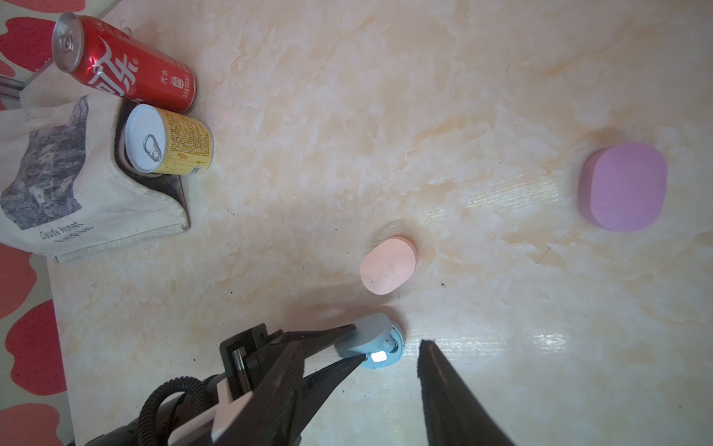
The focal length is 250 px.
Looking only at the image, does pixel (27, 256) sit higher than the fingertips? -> yes
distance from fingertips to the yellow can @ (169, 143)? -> 32.1 cm
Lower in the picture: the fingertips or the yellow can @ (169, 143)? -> the fingertips
